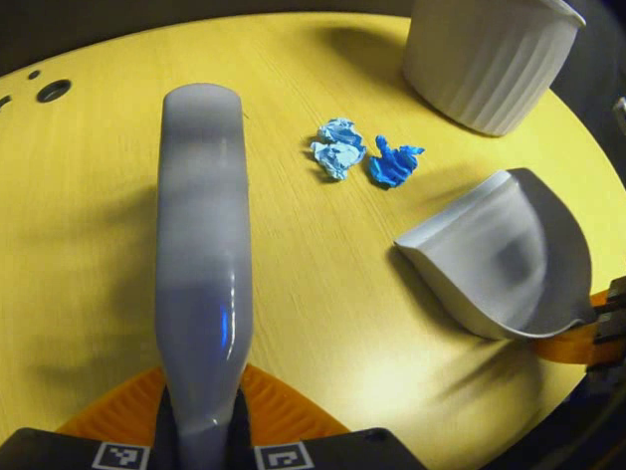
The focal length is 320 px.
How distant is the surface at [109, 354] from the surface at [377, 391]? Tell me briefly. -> I get 18.0 centimeters.
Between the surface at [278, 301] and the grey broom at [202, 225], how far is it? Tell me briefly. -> They're about 11.9 centimeters apart.
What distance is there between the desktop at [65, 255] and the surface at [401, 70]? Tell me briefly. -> Roughly 45.5 centimeters.
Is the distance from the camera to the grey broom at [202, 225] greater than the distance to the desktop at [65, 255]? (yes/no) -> no
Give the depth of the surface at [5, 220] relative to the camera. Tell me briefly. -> Roughly 17.7 centimeters.
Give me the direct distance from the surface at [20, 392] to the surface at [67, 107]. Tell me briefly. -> Estimated: 33.4 centimeters.
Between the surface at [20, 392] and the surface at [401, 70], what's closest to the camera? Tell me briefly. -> Closer: the surface at [20, 392]
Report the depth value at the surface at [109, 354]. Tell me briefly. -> Its depth is about 16.1 centimeters.
